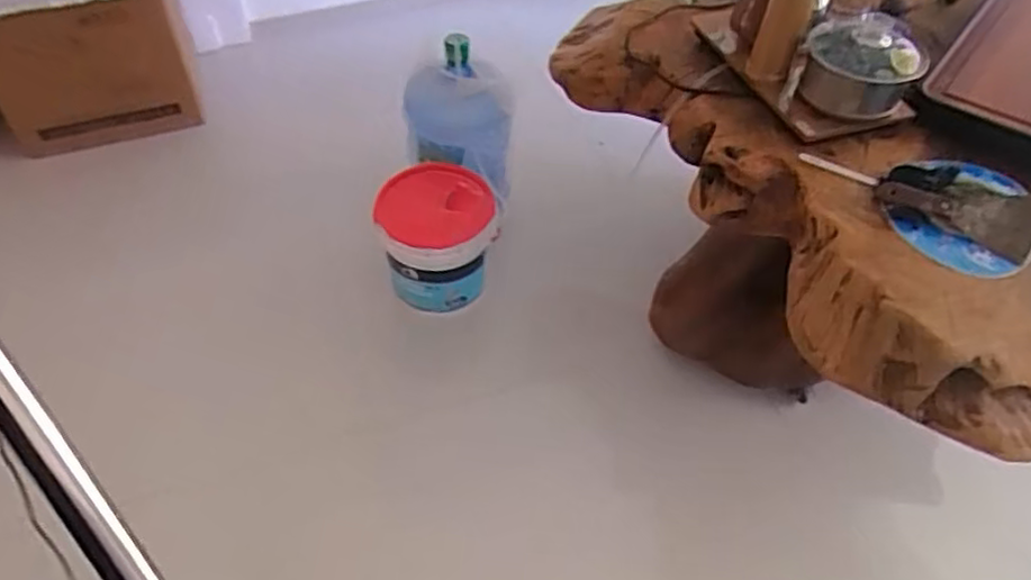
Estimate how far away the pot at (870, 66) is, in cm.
117.3
